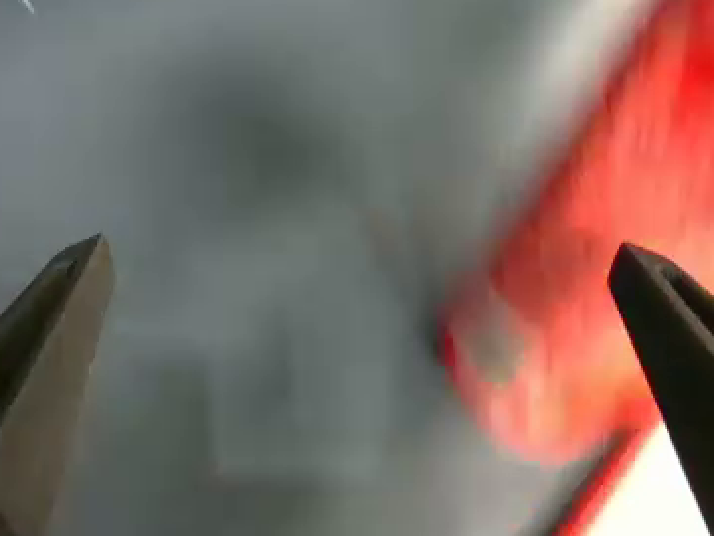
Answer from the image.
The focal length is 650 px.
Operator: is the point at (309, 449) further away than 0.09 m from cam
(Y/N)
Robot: Y
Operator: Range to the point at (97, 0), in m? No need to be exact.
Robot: I'd estimate 0.31 m.
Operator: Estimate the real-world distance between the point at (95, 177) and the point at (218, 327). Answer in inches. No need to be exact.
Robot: About 3 in.
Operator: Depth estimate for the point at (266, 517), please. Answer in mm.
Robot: 194 mm from the camera.
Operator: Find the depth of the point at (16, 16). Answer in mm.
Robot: It's about 287 mm away.
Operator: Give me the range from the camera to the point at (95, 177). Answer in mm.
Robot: Maybe 251 mm.
